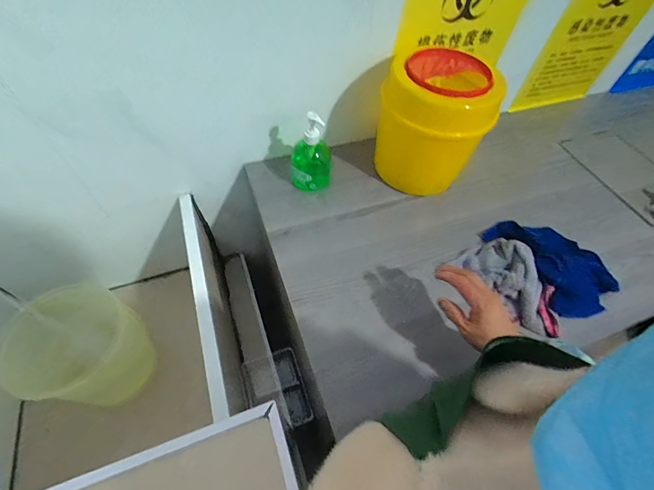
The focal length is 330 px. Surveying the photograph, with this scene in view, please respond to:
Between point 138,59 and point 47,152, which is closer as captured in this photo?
point 138,59

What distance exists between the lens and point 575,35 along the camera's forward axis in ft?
2.489

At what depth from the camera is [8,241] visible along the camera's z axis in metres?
0.716

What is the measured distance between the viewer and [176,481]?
0.603 metres

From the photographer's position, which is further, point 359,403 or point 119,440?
point 119,440

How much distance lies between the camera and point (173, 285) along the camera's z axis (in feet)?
3.311

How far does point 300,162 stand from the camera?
2.307 ft

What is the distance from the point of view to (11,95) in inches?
20.06

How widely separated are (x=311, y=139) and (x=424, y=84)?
230mm

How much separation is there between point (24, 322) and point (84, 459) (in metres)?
0.382

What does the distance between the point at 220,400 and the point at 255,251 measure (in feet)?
1.797

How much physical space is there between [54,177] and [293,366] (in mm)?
677

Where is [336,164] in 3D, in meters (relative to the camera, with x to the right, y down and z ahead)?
(0.022, -0.188, 0.768)

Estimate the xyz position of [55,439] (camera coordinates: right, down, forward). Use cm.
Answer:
(-63.9, 45.8, 77.3)

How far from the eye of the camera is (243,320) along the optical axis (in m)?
0.942

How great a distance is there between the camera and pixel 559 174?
0.793 m

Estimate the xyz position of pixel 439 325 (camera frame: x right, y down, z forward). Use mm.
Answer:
(194, 138, 564)

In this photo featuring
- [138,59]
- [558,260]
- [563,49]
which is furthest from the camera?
[563,49]

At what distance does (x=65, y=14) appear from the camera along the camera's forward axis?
459 mm

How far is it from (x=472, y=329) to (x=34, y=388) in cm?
81.5

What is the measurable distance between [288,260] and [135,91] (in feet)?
1.301

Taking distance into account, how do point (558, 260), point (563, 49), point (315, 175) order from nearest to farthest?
point (558, 260) < point (315, 175) < point (563, 49)

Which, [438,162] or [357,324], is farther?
[438,162]
